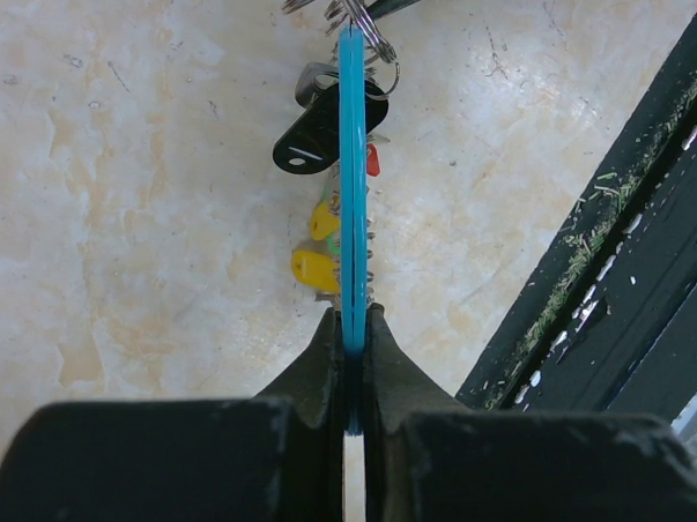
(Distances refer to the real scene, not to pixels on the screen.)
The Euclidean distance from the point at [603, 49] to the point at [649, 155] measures 8.2 centimetres.
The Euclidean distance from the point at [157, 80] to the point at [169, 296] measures 13.2 centimetres.
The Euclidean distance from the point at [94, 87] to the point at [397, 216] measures 19.4 centimetres.
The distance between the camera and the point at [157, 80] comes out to 26.3 centimetres.
